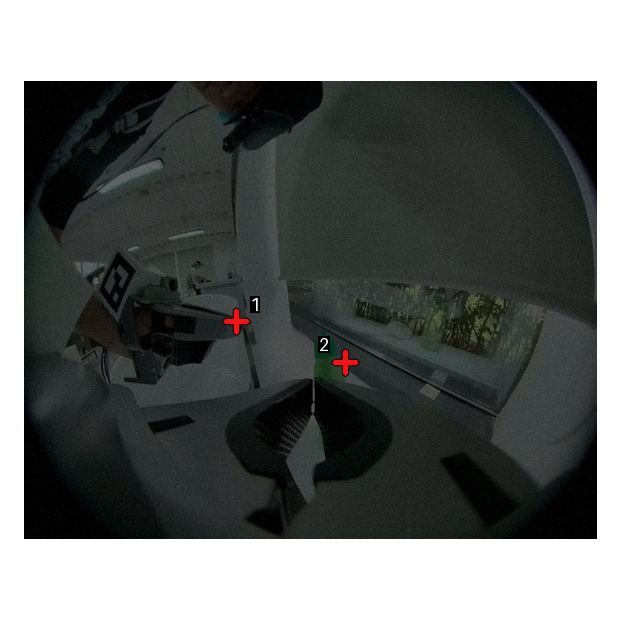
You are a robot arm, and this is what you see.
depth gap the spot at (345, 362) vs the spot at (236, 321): 0.319m
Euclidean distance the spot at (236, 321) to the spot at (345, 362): 0.420m
